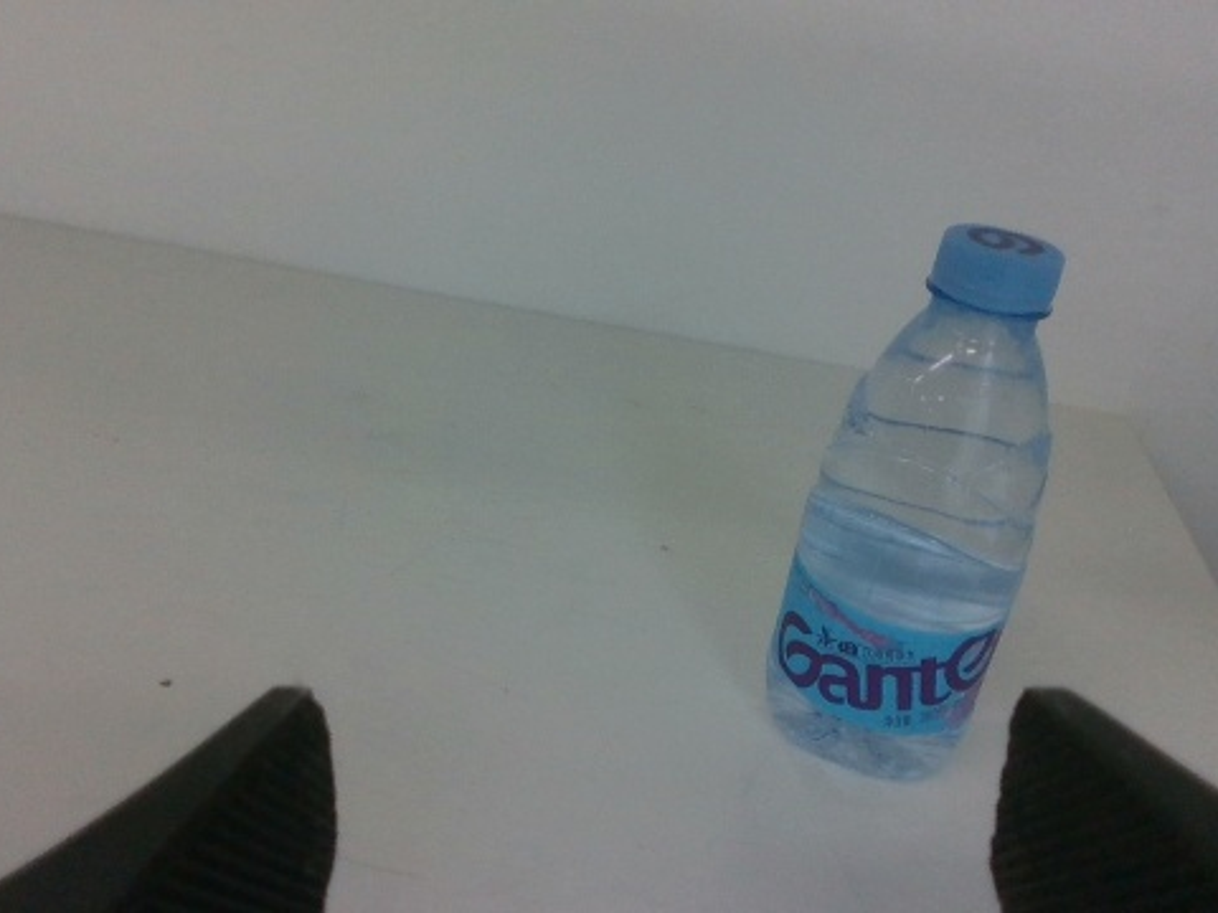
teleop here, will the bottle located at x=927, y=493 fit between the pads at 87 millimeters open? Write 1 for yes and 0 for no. 1
